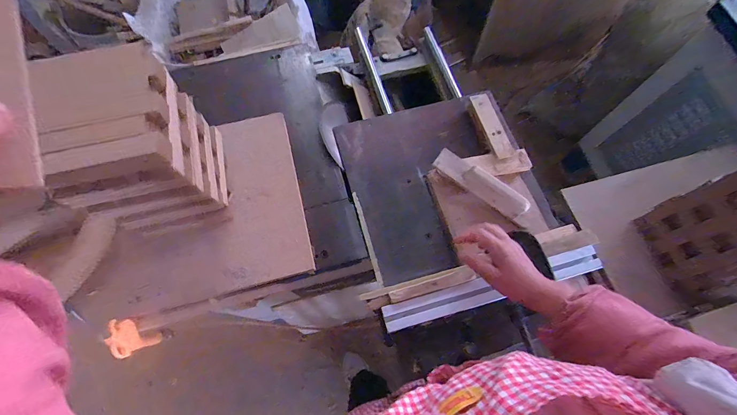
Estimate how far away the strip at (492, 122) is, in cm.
66.7
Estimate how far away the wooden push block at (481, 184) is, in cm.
59.8
